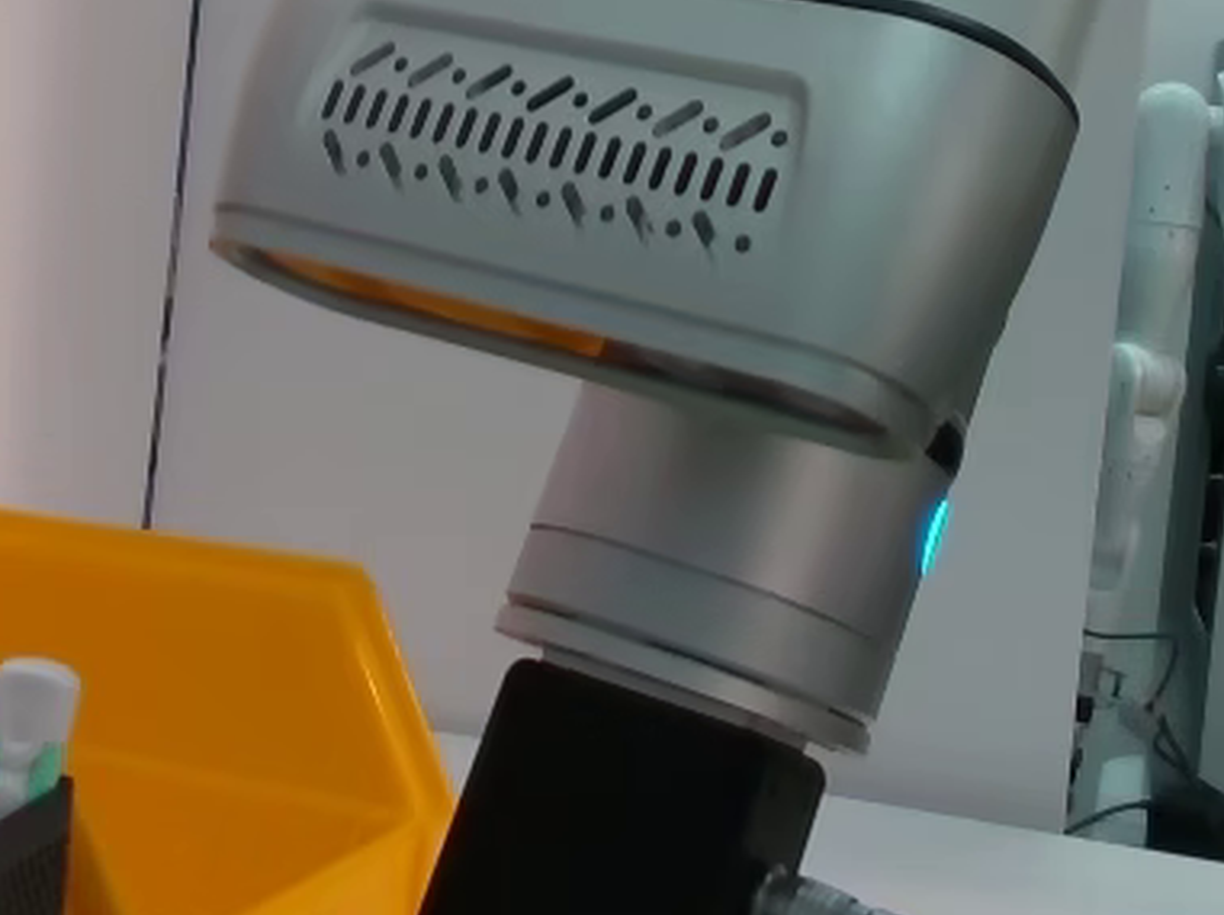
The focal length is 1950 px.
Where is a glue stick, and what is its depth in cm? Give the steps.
Location: (17, 746)
Edge pixels: (2, 818), (41, 659)
Size in the image = √((41 − 2)² + (818 − 659)²) = 164 px
Physical size ≈ 2.7 cm
Distance = focal length × physical size / size in the image = 1950 × 2.7 / 164 = 32.1 cm
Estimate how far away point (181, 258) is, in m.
0.826
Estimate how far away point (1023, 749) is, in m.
0.772
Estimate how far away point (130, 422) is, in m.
0.813
